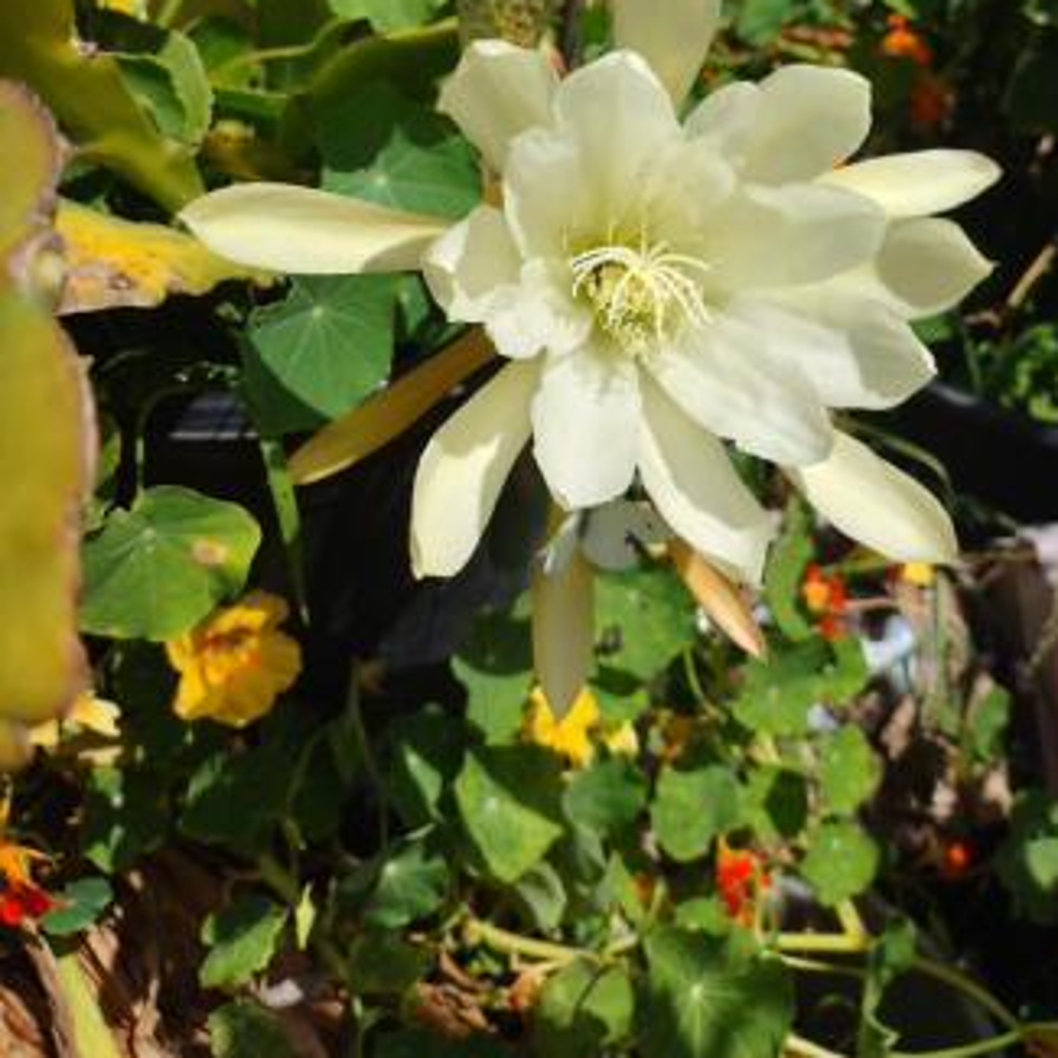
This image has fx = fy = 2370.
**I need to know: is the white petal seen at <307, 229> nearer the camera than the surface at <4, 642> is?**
nope

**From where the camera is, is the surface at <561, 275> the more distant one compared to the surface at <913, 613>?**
nope

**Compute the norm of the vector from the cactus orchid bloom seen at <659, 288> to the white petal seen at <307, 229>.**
approximately 7.7 cm

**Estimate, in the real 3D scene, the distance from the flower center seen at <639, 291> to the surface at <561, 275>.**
approximately 1.8 cm

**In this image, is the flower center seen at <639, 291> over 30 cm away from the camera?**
yep

